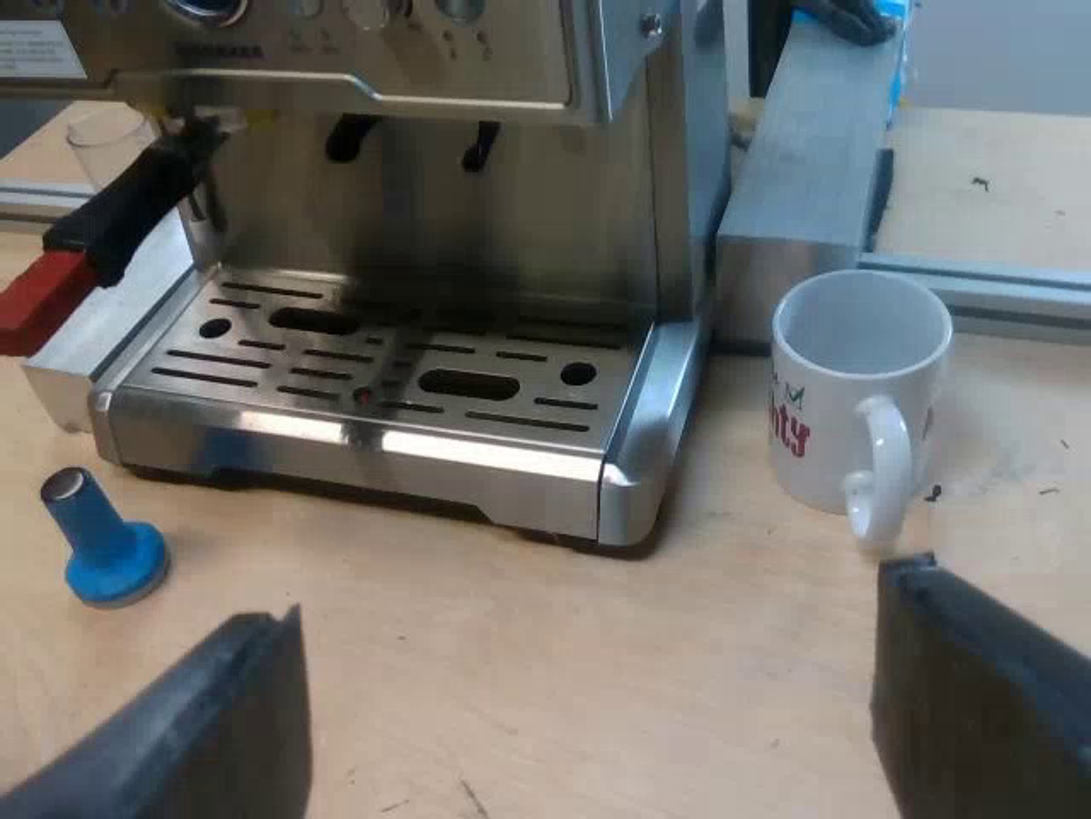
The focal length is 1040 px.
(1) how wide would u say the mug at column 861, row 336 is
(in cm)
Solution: The mug at column 861, row 336: about 7.6 centimetres.
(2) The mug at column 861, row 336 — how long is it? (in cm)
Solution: It's 12.1 centimetres long.
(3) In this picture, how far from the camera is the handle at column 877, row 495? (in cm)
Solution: The camera is 46.5 centimetres from the handle at column 877, row 495.
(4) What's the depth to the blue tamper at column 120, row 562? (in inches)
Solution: 21.2 inches, roughly.
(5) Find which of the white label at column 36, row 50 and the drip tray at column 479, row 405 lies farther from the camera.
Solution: The drip tray.
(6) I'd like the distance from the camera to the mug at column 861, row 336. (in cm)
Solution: Roughly 53.7 centimetres from the viewpoint.
